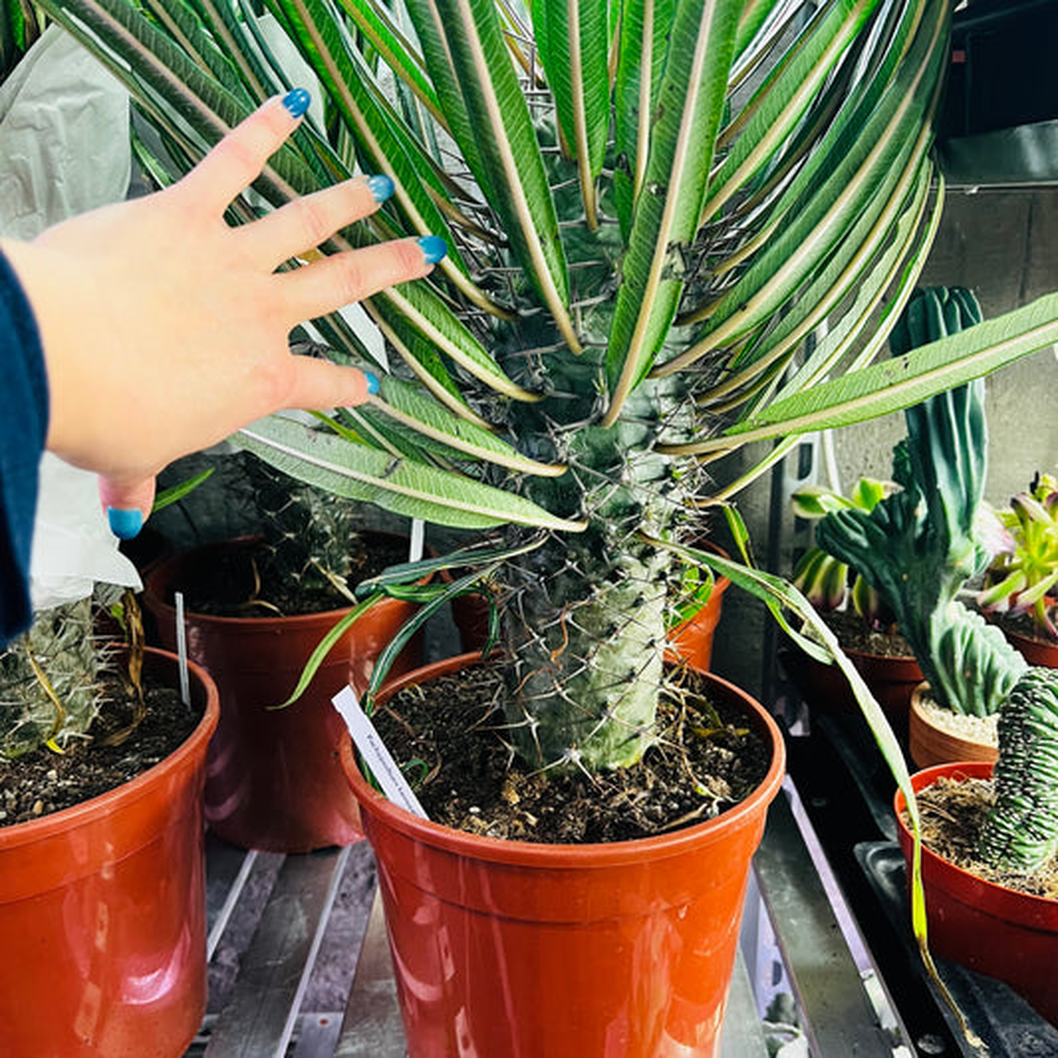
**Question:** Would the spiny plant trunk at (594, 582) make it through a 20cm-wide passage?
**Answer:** Yes.

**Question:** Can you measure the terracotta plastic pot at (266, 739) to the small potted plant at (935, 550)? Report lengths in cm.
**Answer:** 50

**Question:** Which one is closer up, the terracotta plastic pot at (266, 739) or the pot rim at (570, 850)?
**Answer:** pot rim

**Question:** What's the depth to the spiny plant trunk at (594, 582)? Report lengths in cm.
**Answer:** 78

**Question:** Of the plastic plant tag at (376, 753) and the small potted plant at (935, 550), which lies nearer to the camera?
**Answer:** plastic plant tag

